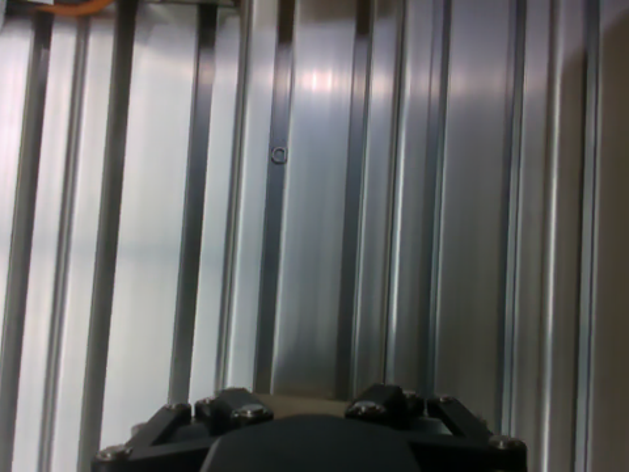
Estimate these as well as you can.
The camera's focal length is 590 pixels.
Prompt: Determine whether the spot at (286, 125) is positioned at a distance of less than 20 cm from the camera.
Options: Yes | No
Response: No

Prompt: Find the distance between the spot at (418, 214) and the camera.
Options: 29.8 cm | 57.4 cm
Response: 29.8 cm

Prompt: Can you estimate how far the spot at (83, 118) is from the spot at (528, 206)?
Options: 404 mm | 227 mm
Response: 227 mm

